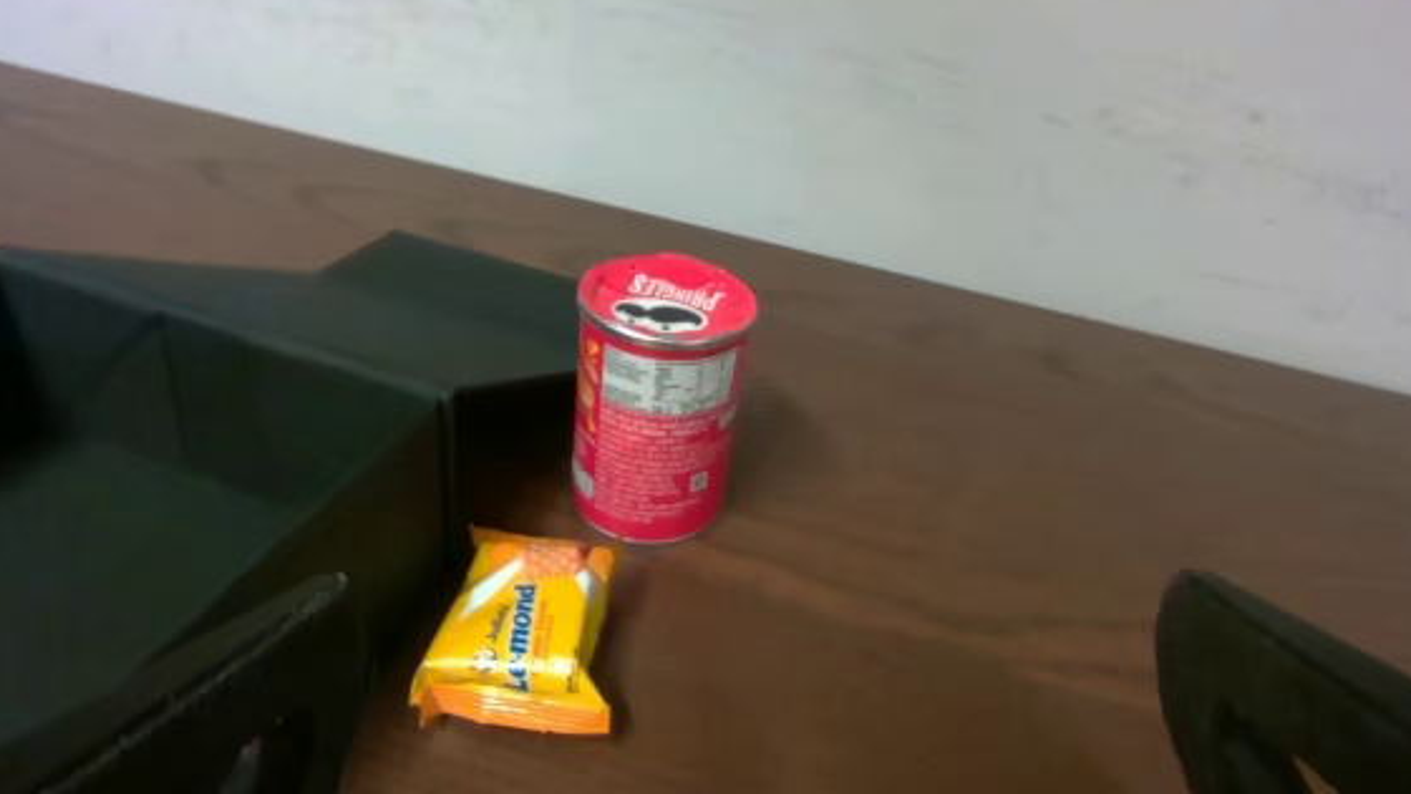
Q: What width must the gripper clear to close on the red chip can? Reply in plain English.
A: Close to 2.5 inches.
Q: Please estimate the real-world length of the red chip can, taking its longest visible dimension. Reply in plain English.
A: Around 4.7 inches, longest side.
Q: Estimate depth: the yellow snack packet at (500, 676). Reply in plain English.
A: 9.9 inches.
